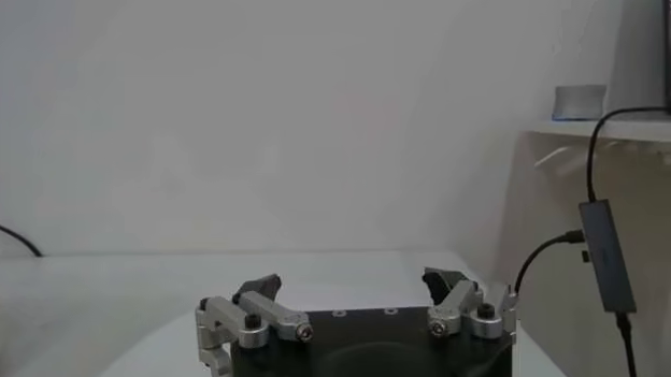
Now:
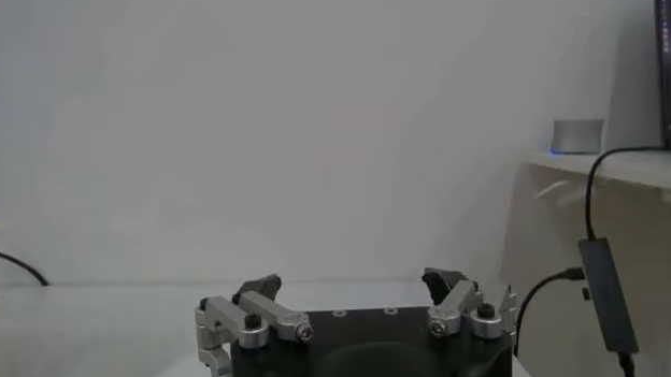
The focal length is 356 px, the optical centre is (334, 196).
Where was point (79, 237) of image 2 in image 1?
[72, 208]
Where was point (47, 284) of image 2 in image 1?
[40, 254]
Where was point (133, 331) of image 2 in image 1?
[130, 298]
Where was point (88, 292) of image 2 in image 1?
[84, 263]
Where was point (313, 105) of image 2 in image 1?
[311, 72]
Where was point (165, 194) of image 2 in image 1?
[159, 164]
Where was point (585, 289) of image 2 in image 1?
[584, 251]
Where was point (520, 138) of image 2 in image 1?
[521, 106]
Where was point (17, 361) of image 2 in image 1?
[13, 325]
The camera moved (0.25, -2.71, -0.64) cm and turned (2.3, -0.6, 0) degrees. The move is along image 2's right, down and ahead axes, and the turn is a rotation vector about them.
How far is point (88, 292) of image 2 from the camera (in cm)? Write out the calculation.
Same point in image 1: (84, 263)
Lens distortion: small
Corrected for the turn = (84, 263) rotated by (-2.3, 0.6, 0) degrees = (87, 277)
Disparity in y = 277 - 292 = -15 px
Pixels from centre = 277 - 196 = 81 px
Depth = (focal length × move down - pixels from centre × move ahead) / disparity = (356 × (-2.71) - 81 × (-0.64)) / (-15) = (-964.76 - (-51.84)) / (-15) = -912.92 / (-15) = 60.9 cm
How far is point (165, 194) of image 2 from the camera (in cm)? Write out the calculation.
Same point in image 1: (159, 164)
Lens distortion: small
Corrected for the turn = (159, 164) rotated by (-2.3, 0.6, 0) degrees = (164, 178)
Disparity in y = 178 - 194 = -16 px
Pixels from centre = 178 - 196 = -18 px
Depth = (focal length × move down - pixels from centre × move ahead) / disparity = (356 × (-2.71) - (-18) × (-0.64)) / (-16) = (-964.76 - 11.52) / (-16) = -976.28 / (-16) = 61.0 cm
